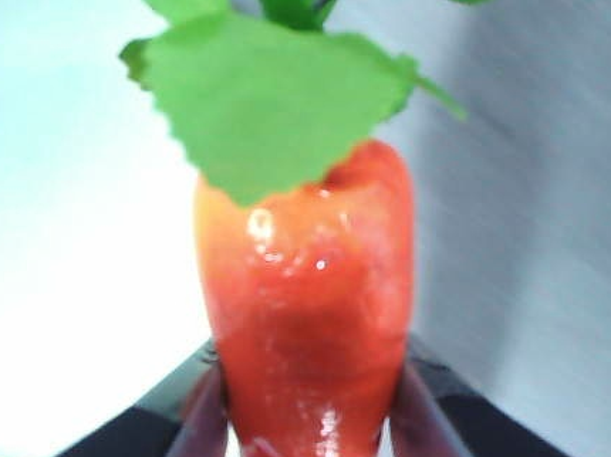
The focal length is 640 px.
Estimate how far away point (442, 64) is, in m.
0.22
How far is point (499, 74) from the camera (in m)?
0.21
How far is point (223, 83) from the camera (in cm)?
8.8
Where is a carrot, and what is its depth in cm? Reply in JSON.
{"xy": [307, 268], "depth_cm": 9.4}
